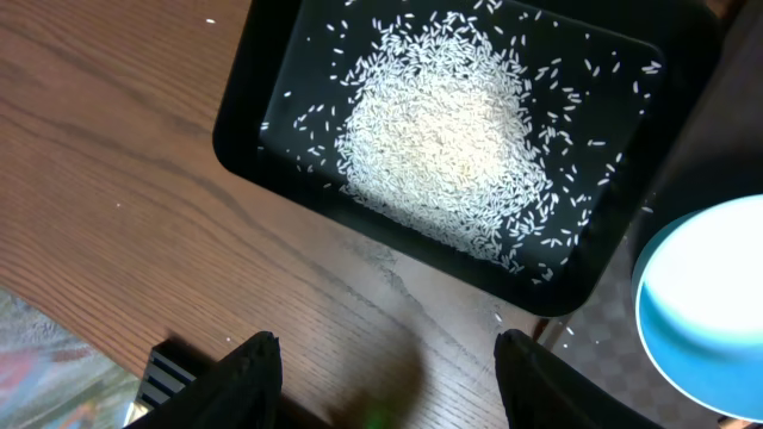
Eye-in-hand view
Taken left-right from the claw, the light-blue bowl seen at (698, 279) is located 0.197 metres right.
For alignment with the black tray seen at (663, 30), the direction of travel is right.
To face the black tray head-on, the arm should shift in its camera frame up.
